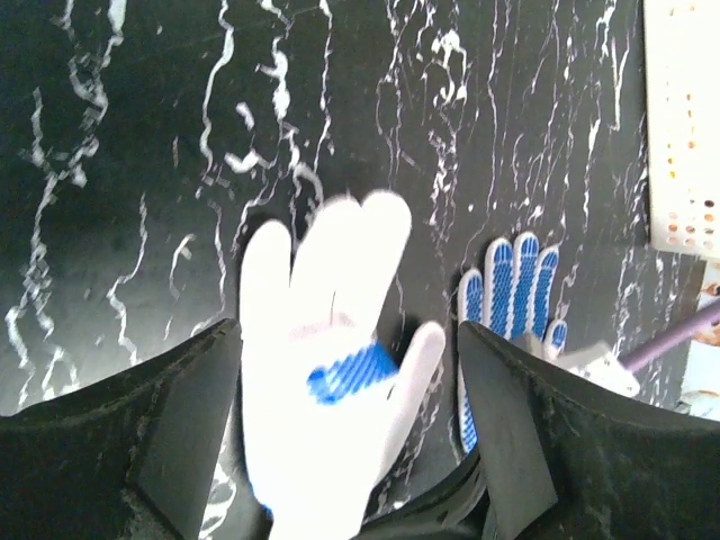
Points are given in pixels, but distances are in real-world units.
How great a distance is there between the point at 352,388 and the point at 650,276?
44.2 cm

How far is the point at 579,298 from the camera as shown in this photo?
41.7 centimetres

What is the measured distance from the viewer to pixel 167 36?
0.174 m

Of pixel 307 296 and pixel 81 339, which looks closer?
pixel 81 339

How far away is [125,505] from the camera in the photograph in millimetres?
74

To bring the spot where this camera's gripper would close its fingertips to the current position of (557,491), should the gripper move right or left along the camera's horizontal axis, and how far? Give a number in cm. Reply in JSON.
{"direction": "right", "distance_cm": 3.7}

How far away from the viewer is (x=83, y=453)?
0.063 meters

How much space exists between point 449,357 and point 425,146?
147mm

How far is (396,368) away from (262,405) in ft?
0.308

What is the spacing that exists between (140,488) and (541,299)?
0.350 metres

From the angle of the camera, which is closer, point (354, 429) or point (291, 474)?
point (291, 474)

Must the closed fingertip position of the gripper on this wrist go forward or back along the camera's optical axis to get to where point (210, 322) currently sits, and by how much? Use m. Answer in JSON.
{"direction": "forward", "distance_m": 0.056}

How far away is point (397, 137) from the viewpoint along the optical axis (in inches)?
9.92

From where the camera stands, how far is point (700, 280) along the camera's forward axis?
24.63 inches

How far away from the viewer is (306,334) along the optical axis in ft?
0.770

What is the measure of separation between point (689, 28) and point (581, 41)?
0.370ft

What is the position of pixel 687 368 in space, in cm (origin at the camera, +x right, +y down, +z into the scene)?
(54.4, 15.3, 70.5)

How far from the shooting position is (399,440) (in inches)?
11.24

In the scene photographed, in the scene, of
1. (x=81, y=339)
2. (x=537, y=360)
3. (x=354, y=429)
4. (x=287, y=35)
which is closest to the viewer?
(x=537, y=360)

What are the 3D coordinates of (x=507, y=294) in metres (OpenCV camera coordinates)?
(0.118, 0.015, 0.331)

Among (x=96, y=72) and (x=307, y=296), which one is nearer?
(x=96, y=72)

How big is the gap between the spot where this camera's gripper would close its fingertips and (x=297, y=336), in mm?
87

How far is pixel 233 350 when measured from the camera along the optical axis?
0.139 metres

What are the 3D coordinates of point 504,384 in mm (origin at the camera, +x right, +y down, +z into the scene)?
(36, 26, 102)

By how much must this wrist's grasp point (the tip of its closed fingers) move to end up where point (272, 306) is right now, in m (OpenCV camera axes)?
(-0.038, -0.003, 0.069)

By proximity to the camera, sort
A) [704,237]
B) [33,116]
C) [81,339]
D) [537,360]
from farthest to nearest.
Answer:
[704,237]
[81,339]
[33,116]
[537,360]
